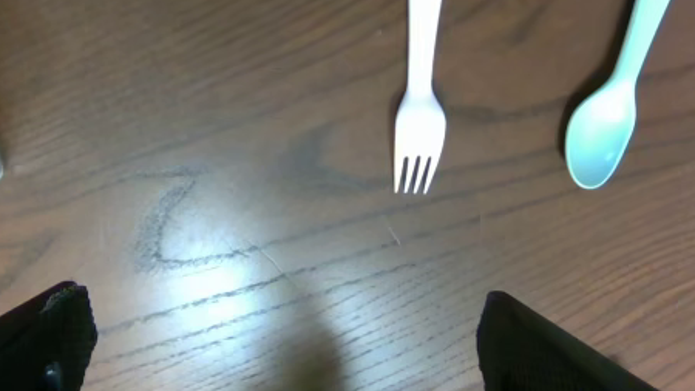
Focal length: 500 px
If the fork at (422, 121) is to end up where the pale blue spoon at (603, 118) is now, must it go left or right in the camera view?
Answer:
Right.
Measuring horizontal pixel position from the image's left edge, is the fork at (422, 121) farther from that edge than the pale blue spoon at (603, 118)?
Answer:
No.
